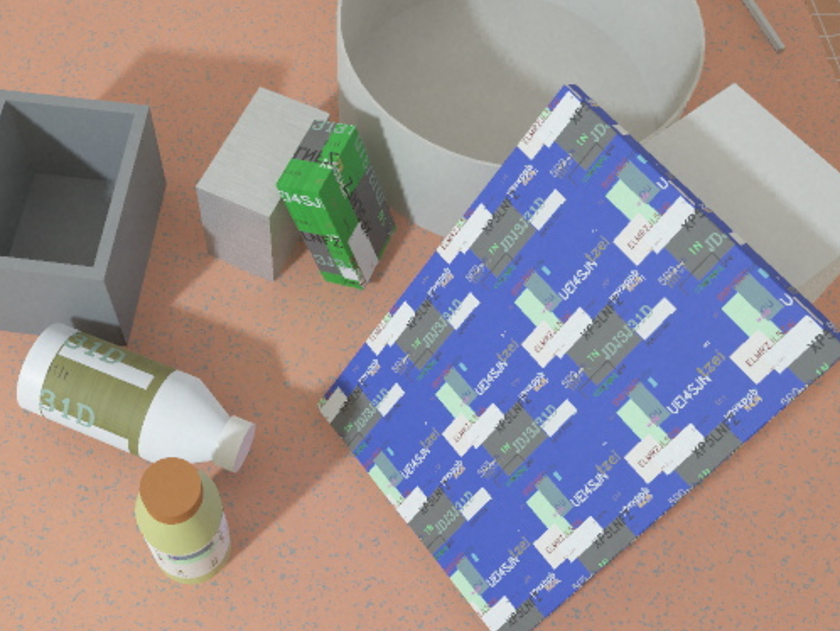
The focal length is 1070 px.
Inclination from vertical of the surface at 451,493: 37°
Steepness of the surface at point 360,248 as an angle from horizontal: 70°
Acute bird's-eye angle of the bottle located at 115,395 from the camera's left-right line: 20°
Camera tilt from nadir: 27°
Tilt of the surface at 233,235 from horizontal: 90°
